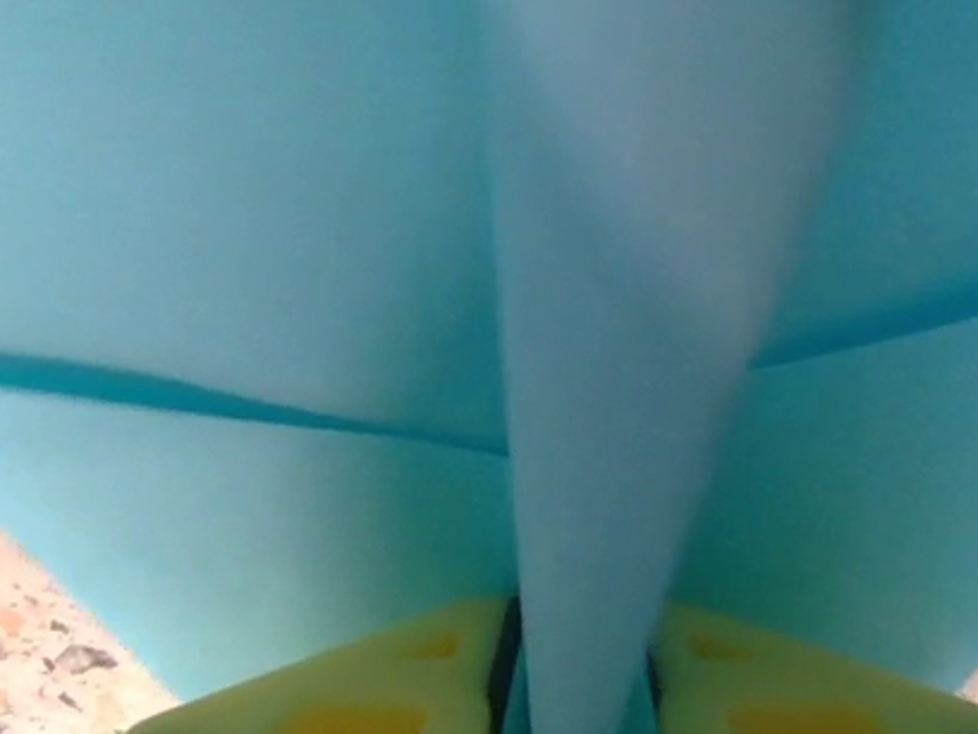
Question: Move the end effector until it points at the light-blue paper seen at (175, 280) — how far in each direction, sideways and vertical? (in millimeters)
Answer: 34 millimeters left / 38 millimeters up

